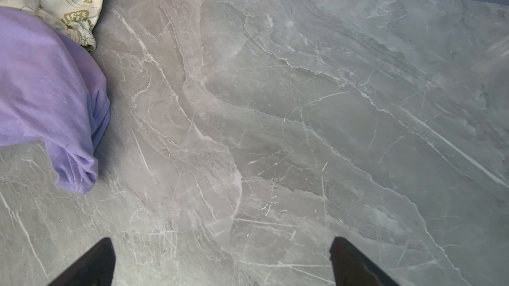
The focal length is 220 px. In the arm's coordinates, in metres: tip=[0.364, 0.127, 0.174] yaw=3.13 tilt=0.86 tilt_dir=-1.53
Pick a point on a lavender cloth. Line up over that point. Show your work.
Lavender cloth: at (12, 84)
Where the gripper would land: (230, 231)
Gap right in the image ≈ -0.245 m
Gap up in the image ≈ 0.147 m
Image right, in the arm's axes = (cos(yaw), sin(yaw)) = (cos(3.13), sin(3.13)) = (-1.000, 0.012)
Image up, in the arm's axes = (-sin(yaw), cos(yaw)) = (-0.012, -1.000)
Move = gap right · image right + gap up · image up = -0.245 · (-1.000, 0.012) + 0.147 · (-0.012, -1.000) = (0.243, -0.150) m
New position = tip + move = (0.364, 0.127) + (0.243, -0.150) = (0.607, -0.023) m
Distance to move = √(0.243² + (-0.150)²) = 0.286 m
Lined up before moving (within 0.02 m)? 0.286 ≥ 0.02, so no
